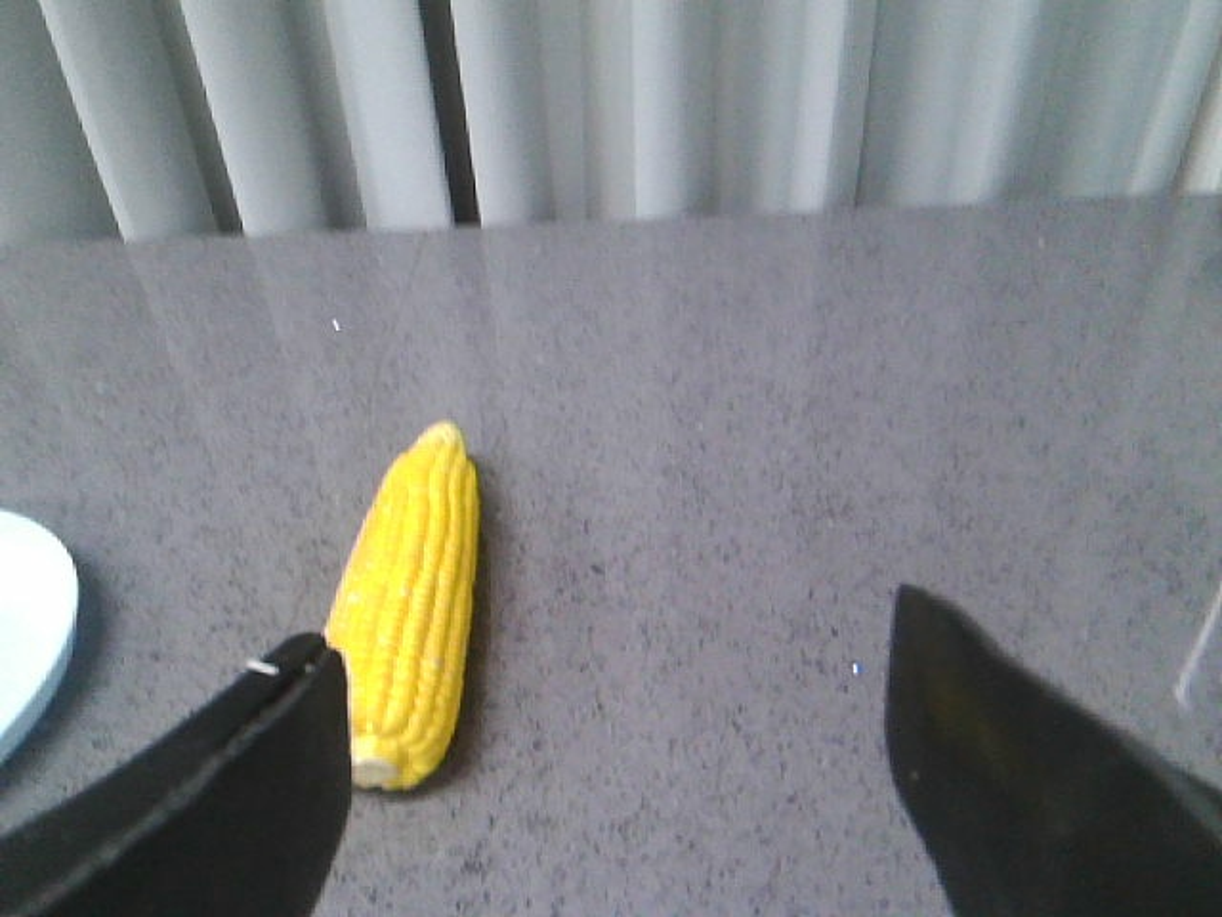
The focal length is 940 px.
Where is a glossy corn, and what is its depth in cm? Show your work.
Location: (401, 612)
Edge pixels: (337, 596), (470, 612)
Apparent size = √((470 − 337)² + (612 − 596)²) = 134 px
True size ≈ 4.7 cm
Depth = focal length × true size / apparent size = 940 × 4.7 / 134 = 33.0 cm
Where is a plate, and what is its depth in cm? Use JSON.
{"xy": [35, 562], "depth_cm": 39.4}
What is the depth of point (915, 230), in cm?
65.1
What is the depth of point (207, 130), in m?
0.670
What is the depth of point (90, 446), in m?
0.487
